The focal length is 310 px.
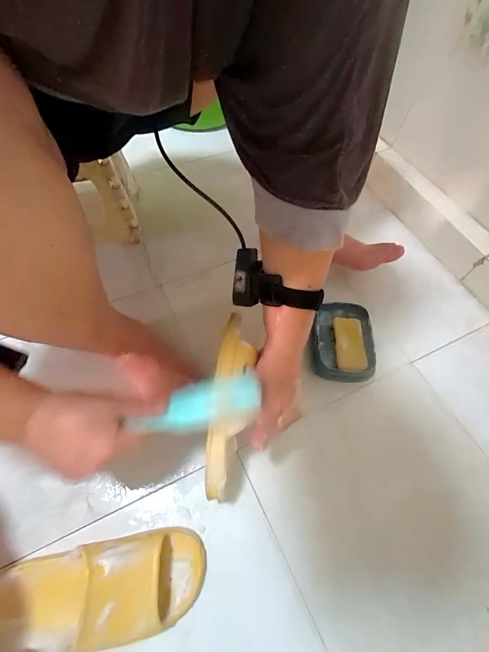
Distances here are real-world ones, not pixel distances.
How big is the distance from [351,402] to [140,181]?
2.105 feet

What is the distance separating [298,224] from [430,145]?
595 mm

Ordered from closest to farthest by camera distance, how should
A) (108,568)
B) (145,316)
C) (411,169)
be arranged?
(108,568), (145,316), (411,169)

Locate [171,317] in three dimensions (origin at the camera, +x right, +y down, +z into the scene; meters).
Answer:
(-0.132, -0.014, 0.563)

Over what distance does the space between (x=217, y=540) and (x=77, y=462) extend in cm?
21.5

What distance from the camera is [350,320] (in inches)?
20.61

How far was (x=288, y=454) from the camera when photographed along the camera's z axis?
445 millimetres

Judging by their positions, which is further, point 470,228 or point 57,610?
point 470,228

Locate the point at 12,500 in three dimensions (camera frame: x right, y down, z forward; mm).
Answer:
(-303, 230, 393)

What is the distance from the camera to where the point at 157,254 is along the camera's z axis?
2.154 ft

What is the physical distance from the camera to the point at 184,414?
33.3 centimetres

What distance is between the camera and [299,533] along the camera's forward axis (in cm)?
39.4

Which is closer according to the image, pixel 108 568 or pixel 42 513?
pixel 108 568

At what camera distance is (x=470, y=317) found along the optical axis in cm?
63.8

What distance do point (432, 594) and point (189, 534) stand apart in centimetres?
29.6

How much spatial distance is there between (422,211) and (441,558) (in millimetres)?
671

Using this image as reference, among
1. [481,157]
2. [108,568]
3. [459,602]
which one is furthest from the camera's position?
[481,157]

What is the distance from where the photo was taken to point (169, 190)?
73.0cm

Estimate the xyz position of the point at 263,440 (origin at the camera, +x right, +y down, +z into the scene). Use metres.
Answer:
(0.022, 0.134, 0.356)

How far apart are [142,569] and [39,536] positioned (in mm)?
158

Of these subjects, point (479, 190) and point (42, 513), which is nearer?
point (42, 513)

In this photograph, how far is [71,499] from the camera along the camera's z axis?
40.0 centimetres

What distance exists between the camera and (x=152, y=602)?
312 mm
